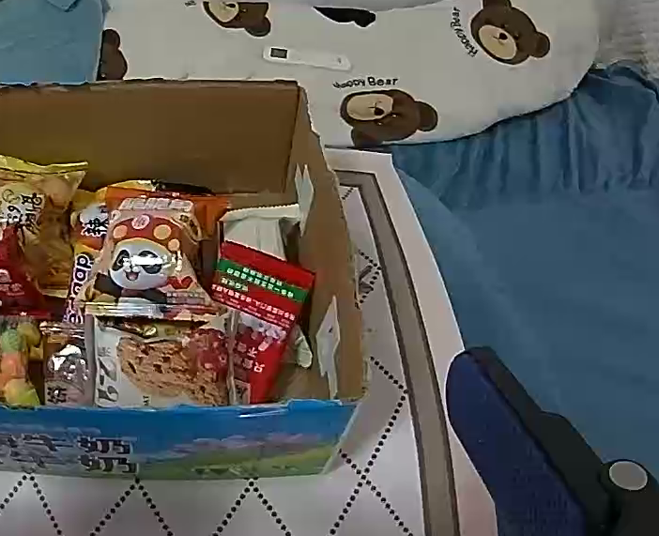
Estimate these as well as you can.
more distant of the point at (118, 90) / the point at (538, 191): the point at (538, 191)
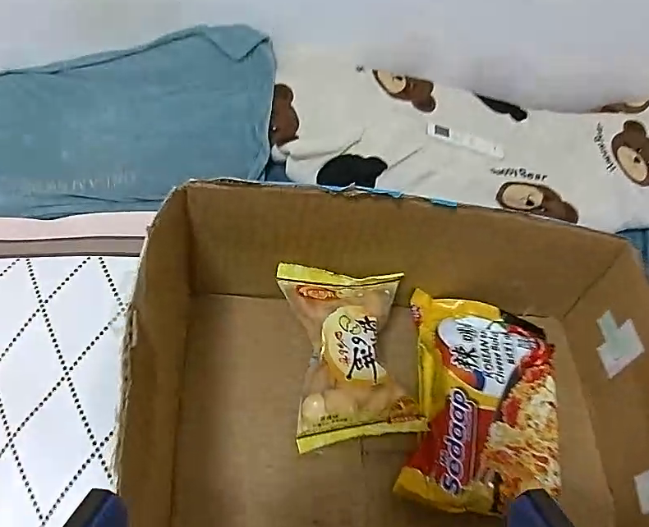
more distant of the point at (260, 194) / the point at (488, 174): the point at (488, 174)
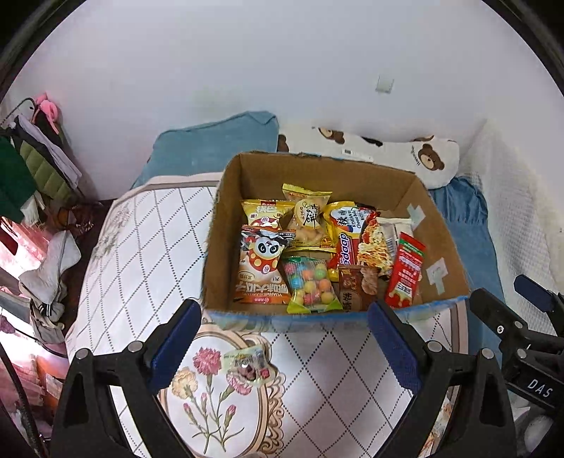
more distant of the point at (448, 270) / the point at (404, 125): the point at (404, 125)
